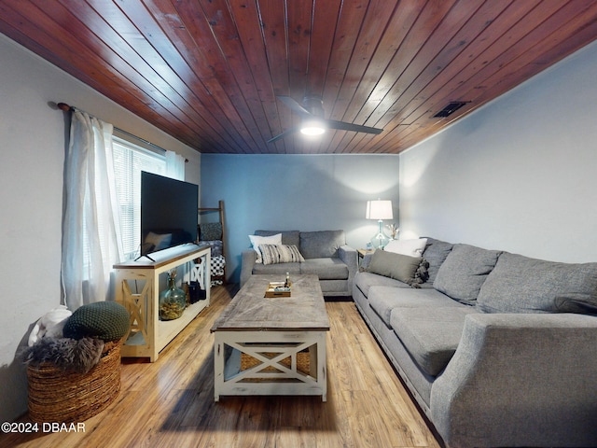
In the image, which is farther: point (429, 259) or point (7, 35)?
point (429, 259)

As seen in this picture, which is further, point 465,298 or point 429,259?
point 429,259

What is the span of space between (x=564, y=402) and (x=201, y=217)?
14.9 ft

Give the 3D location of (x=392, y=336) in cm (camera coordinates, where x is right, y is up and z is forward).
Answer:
(72, -87, 205)

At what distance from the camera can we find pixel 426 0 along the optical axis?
1243 millimetres

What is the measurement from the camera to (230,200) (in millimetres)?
4570

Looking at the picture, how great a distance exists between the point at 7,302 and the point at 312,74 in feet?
7.75

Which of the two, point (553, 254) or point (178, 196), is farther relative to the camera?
point (178, 196)

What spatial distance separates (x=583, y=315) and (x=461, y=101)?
1887mm

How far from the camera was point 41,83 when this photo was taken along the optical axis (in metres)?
1.73

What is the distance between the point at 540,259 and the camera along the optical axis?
1856 mm

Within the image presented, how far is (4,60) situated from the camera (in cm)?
151

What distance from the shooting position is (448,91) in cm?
220

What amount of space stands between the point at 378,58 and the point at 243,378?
2270 millimetres

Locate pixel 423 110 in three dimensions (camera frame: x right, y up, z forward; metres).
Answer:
(1.22, 1.11, 2.61)

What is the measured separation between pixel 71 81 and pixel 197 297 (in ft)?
7.89

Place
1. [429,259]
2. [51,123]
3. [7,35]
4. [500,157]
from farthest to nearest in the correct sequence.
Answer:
[429,259] > [500,157] > [51,123] > [7,35]

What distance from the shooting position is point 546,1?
4.06ft

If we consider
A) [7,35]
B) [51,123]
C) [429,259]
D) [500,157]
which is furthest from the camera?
[429,259]

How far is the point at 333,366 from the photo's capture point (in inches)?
83.7

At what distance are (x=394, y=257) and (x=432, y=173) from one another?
132 cm

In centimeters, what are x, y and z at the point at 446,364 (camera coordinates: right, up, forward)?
(80, -75, 143)

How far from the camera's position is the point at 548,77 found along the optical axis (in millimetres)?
1877
